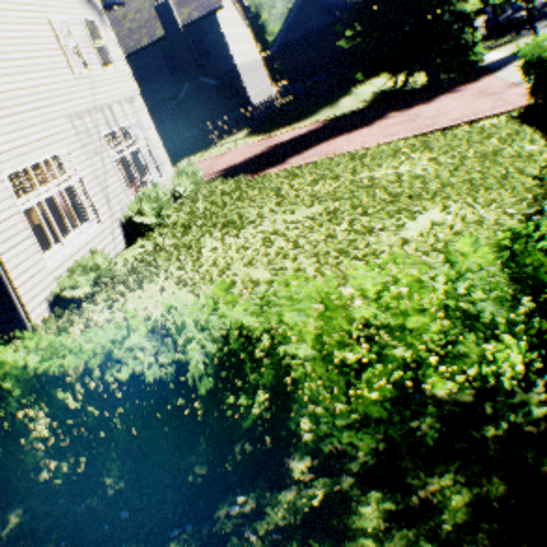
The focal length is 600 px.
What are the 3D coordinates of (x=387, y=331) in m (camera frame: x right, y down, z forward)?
(0.84, 0.43, 5.05)

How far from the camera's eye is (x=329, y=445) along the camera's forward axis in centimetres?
588

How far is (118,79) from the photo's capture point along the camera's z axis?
56.4ft

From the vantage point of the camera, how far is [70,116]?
44.7ft

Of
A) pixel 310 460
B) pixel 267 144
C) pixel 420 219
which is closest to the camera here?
pixel 310 460

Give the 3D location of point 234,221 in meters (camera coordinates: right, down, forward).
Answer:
(-0.95, -1.23, 13.56)

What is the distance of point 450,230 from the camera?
1023cm

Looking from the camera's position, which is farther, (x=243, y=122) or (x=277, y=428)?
(x=243, y=122)

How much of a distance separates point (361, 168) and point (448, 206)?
16.9 ft

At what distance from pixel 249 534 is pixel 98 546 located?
133cm

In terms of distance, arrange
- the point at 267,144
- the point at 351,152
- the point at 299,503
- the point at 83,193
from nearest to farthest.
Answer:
the point at 299,503 → the point at 83,193 → the point at 351,152 → the point at 267,144

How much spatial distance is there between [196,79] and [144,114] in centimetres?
1778

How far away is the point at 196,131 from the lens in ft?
110

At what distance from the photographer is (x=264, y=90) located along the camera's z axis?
1617 inches

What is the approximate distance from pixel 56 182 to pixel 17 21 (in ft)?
12.9

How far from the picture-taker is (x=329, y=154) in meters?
20.0

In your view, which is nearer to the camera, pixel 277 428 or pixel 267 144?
pixel 277 428

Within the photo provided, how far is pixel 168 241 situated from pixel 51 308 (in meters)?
3.34

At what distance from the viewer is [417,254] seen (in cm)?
957

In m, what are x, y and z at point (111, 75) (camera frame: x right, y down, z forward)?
(-4.81, -5.91, 16.74)

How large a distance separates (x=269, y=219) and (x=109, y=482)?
812 centimetres

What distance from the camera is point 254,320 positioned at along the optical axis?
218 inches

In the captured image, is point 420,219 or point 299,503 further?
point 420,219
